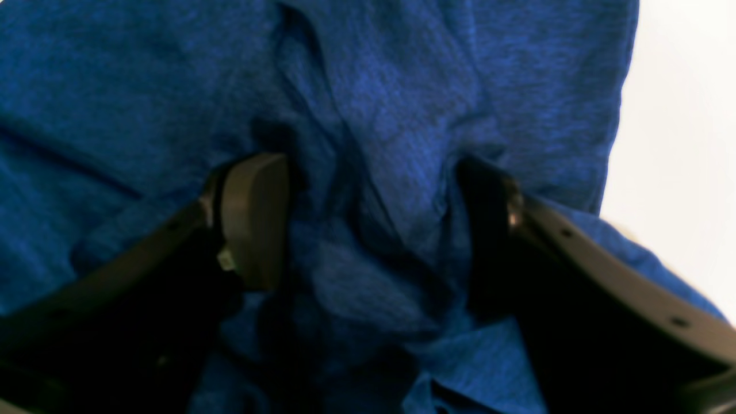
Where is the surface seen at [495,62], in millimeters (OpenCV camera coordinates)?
(39, -44, 96)

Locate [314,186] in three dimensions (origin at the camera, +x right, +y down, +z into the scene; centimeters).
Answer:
(-1.8, -0.7, 10.4)

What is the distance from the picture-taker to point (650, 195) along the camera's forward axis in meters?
0.12

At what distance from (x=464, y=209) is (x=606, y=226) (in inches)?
2.07

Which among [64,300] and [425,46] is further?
[425,46]

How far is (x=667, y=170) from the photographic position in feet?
0.37

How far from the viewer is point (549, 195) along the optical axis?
10.0 cm

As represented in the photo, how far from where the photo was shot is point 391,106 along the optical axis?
94 mm

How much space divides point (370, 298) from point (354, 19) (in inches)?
3.36

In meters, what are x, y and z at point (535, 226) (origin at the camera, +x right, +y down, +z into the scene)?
(0.040, 0.005, 0.075)

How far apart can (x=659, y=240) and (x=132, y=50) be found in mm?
201

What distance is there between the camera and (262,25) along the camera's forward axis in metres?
0.10

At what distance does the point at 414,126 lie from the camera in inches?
3.73

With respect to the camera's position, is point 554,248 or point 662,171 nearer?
point 554,248

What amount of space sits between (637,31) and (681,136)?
4.0cm

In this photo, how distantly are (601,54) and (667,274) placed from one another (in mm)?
88

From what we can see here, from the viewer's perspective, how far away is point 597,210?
0.341 feet

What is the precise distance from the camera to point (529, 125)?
9.8cm

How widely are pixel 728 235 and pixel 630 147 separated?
55 mm

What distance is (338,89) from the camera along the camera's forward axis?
9.4 cm
